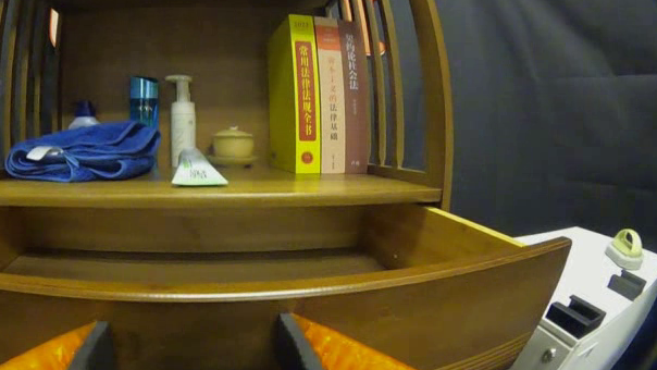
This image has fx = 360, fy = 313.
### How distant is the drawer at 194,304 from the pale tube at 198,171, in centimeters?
Close to 25.2 cm.

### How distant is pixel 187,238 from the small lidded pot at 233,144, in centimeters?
Close to 20.8 cm.

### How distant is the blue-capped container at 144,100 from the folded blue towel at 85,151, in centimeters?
Close to 22.5 cm.

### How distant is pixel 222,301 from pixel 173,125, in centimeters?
Close to 50.8 cm.

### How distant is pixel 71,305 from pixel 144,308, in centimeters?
Close to 3.4 cm.

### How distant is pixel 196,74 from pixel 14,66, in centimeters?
Close to 33.0 cm.

